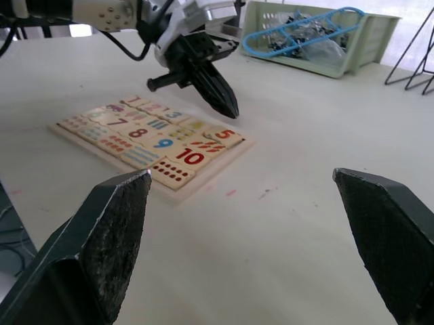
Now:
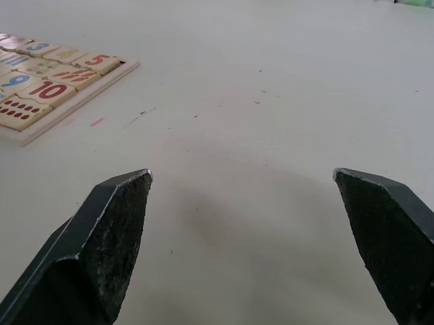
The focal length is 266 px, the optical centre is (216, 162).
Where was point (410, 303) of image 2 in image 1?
on the gripper
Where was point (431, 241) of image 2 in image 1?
on the gripper
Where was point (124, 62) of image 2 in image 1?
[244, 139]
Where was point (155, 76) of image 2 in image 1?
[271, 157]
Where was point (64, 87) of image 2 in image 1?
[202, 155]
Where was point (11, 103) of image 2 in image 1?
[165, 164]
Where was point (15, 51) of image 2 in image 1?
[156, 116]
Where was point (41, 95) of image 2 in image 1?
[185, 161]
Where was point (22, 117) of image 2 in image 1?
[176, 179]
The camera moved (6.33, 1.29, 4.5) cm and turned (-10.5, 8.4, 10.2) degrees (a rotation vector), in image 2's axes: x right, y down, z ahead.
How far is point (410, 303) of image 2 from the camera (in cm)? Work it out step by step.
Match in image 1: it moves with the camera, so can't triangulate
Depth by eye ≈ 6.3 cm
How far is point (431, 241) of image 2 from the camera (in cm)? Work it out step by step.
Match in image 1: it moves with the camera, so can't triangulate
Depth by eye ≈ 5.7 cm
